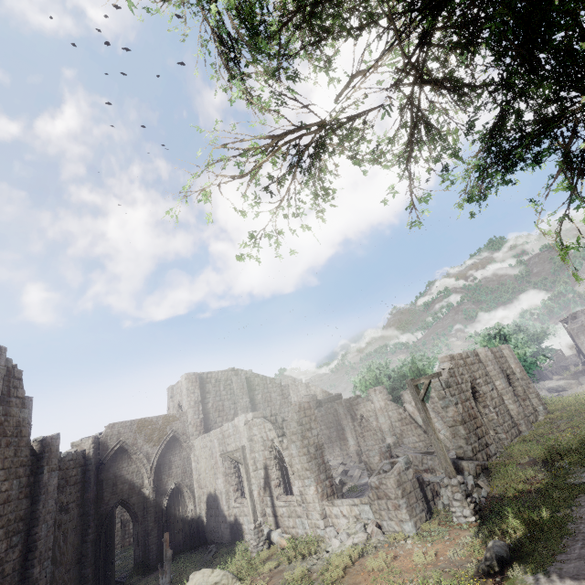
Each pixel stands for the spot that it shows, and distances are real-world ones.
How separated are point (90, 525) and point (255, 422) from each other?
1253 centimetres

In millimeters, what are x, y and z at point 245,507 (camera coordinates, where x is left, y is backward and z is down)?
(3010, -18703, 13764)

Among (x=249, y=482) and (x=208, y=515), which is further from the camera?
(x=208, y=515)

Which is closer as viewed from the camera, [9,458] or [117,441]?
[9,458]

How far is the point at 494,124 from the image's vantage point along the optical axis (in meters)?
3.06

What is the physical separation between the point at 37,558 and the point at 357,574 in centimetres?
1605

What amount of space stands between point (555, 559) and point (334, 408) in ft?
87.5

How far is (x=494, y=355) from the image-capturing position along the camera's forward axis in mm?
23109

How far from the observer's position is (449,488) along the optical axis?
10375 mm

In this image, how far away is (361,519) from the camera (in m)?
12.0

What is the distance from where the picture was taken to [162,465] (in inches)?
926

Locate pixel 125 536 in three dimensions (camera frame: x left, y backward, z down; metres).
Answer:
(20.96, -36.75, 30.61)

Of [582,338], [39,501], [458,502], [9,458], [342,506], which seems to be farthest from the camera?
[582,338]

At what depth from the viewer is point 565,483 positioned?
10023 millimetres

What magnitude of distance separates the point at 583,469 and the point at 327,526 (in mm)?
10324

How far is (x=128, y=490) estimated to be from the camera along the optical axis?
21375 millimetres

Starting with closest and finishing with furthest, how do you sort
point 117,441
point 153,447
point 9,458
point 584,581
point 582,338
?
1. point 584,581
2. point 9,458
3. point 117,441
4. point 153,447
5. point 582,338

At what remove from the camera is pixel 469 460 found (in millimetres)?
14406

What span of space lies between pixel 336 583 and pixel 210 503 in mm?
17961

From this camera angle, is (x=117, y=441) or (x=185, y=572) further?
(x=117, y=441)

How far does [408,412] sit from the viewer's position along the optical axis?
25.3 metres

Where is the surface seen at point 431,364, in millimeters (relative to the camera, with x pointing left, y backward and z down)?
(-16352, -34312, 8417)

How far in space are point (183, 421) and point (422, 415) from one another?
21840mm
